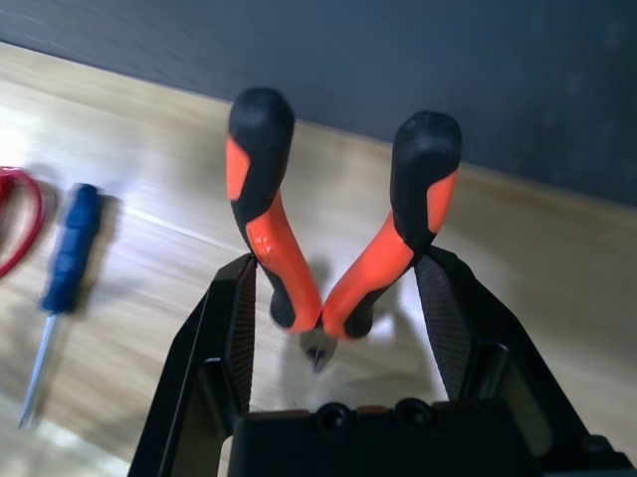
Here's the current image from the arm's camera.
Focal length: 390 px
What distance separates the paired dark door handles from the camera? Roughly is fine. I can't find the paired dark door handles in this picture.
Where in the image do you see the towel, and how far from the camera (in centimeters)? I don't see any towel in this image.
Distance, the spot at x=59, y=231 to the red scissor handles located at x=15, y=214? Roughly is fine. That's roughly 4 centimetres.
